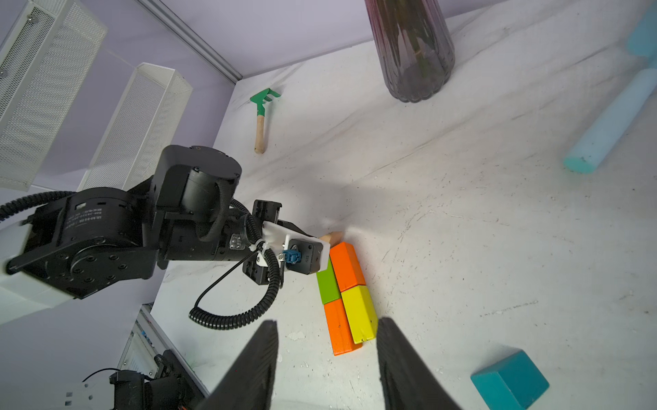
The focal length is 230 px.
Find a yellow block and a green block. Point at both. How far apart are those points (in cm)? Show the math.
Yellow block: pixel (357, 299), depth ≈ 30.4 cm
Green block: pixel (329, 291), depth ≈ 32.8 cm
Gap across the image ≈ 3.6 cm
Depth gap = 32.8 - 30.4 = 2.4 cm
Straight-line distance = √(gap across the image² + depth gap²) = √(3.6² + 2.4²) = 4.3 cm
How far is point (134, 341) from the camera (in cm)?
63.9
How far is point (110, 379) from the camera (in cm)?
38.1
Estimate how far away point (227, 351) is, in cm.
44.2
